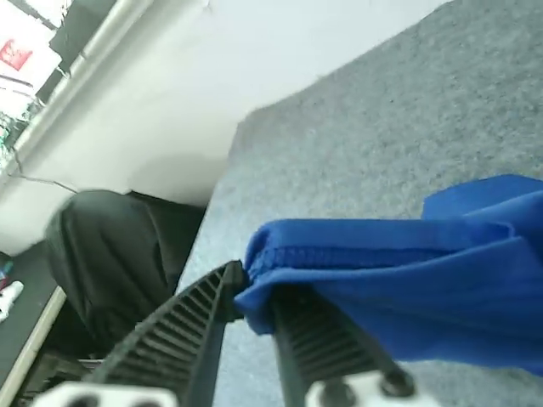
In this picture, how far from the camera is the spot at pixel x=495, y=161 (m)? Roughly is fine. 0.31 m
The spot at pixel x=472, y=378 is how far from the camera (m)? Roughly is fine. 0.24 m
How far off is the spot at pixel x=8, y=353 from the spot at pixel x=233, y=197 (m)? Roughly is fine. 0.85 m
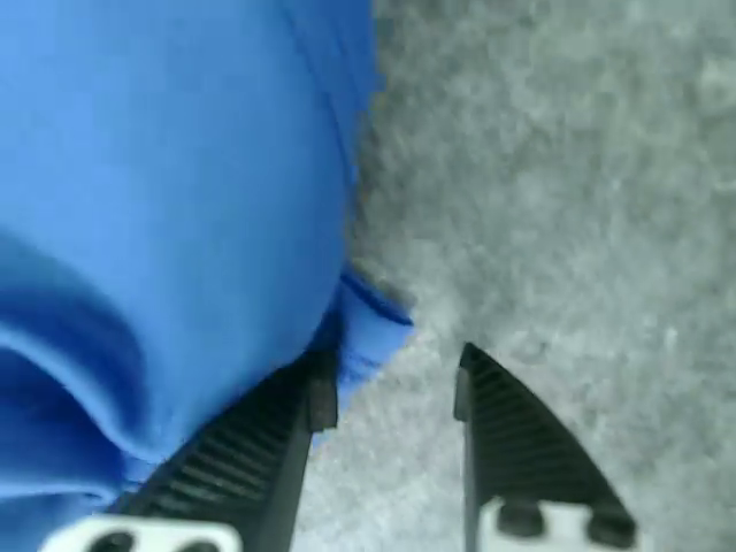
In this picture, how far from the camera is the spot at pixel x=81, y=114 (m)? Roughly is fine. 0.07 m
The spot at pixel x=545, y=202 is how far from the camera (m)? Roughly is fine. 0.11 m
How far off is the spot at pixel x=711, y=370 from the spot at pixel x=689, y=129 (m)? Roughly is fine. 0.07 m
